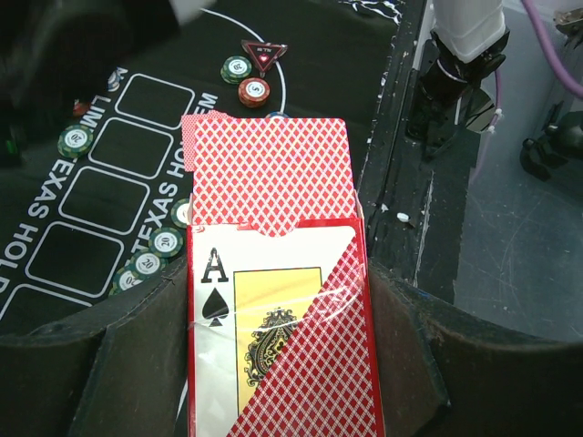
1. ok so the spot at pixel (279, 207) and the spot at pixel (378, 116), which one is further away from the camera in this shot
the spot at pixel (378, 116)
2. What's the as-the-crow-flies distance from the spot at pixel (378, 116) to the spot at pixel (182, 134) (centimetres)?
around 28.9 cm
3. Depth to the spot at pixel (549, 137), please. In centimetres, please.
around 48.6 cm
